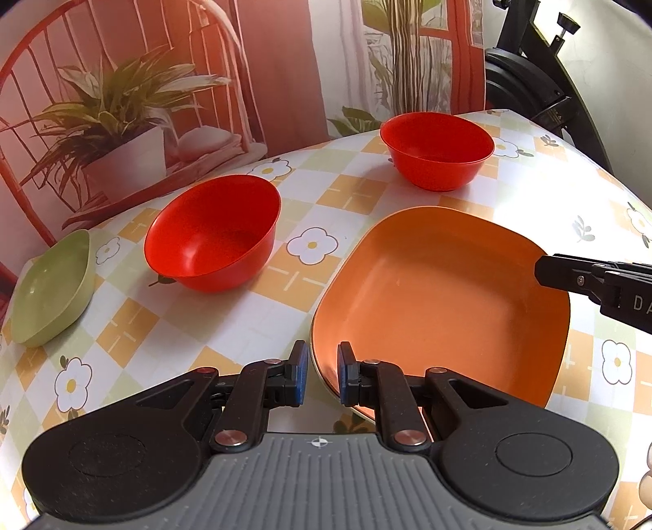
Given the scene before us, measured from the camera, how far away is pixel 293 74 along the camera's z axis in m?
0.405

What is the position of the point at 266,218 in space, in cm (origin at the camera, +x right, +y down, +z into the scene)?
(-4.5, -4.8, 25.1)

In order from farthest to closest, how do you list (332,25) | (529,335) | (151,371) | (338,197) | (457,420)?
(332,25)
(338,197)
(151,371)
(529,335)
(457,420)

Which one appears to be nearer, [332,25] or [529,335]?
[529,335]

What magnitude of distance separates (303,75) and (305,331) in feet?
1.349

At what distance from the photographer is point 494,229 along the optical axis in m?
0.177

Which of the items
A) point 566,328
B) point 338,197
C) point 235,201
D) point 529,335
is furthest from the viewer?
point 338,197

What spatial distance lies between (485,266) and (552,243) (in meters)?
0.114

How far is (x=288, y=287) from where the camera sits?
23.8cm

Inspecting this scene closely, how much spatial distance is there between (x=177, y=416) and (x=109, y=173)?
1.544 feet

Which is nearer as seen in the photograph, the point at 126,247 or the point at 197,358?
the point at 197,358

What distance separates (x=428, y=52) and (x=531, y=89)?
29.0 cm

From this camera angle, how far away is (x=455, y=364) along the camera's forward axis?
0.171 m

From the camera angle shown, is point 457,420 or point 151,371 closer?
point 457,420

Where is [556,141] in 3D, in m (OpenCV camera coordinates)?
(0.378, -0.214, 0.341)

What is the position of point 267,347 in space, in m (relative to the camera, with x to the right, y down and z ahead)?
(-0.037, 0.050, 0.209)

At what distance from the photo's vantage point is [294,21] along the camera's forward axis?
33.4 centimetres

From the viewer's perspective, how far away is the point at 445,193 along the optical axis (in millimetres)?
284

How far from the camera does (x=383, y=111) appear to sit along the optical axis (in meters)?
0.510

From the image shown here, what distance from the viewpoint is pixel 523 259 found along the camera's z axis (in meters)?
0.170

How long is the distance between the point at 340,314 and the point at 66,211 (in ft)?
1.609

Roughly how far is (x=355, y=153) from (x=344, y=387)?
31.5 centimetres

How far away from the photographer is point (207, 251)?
0.268m
